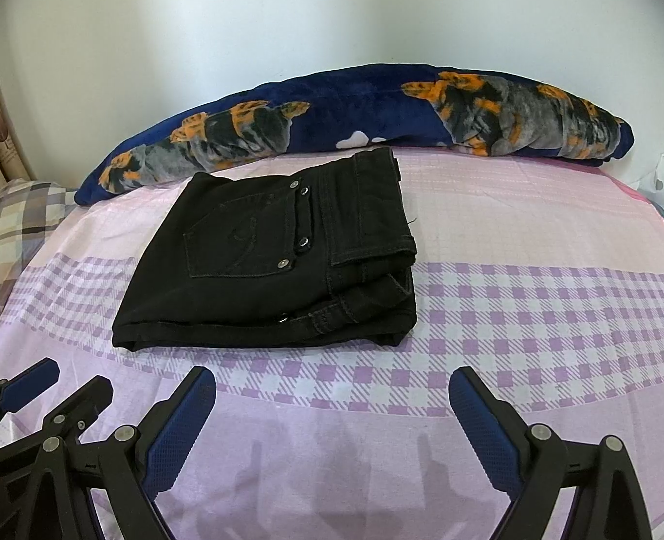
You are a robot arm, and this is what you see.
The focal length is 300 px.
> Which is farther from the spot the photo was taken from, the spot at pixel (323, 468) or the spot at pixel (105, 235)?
The spot at pixel (105, 235)
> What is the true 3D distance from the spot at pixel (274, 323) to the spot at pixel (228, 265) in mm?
Approx. 79 mm
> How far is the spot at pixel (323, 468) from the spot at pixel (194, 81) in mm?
Approx. 663 mm
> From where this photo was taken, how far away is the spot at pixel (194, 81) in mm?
Approx. 480 mm
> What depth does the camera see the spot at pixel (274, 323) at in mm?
Approx. 208 mm
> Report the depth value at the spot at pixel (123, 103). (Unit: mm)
Approx. 502 mm
